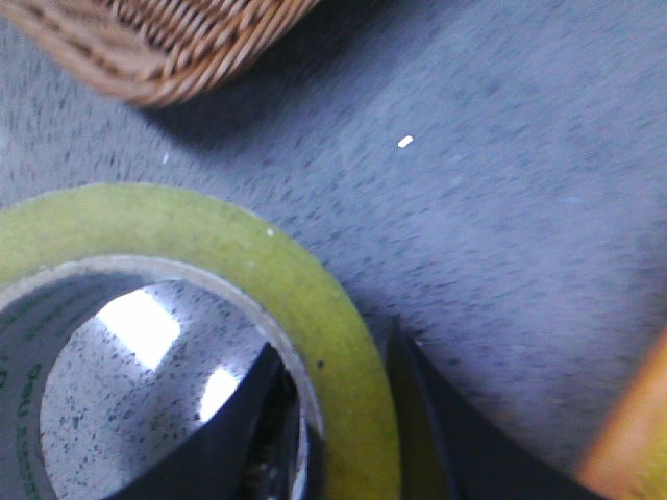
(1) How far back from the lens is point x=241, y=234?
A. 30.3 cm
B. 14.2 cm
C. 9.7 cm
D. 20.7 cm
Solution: C.
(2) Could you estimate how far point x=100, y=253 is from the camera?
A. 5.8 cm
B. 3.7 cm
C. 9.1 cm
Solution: C.
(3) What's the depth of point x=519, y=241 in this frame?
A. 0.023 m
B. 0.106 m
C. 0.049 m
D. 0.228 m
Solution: D.
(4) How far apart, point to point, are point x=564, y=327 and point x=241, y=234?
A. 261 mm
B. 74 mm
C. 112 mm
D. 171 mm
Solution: D.
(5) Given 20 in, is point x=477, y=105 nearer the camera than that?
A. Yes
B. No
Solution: A.
